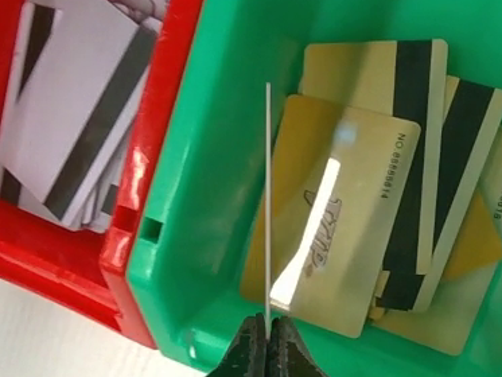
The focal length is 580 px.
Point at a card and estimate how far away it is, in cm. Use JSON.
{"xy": [346, 146], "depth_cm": 22.3}
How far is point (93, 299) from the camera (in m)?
0.224
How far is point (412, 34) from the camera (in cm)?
22.1
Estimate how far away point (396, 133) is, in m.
0.216
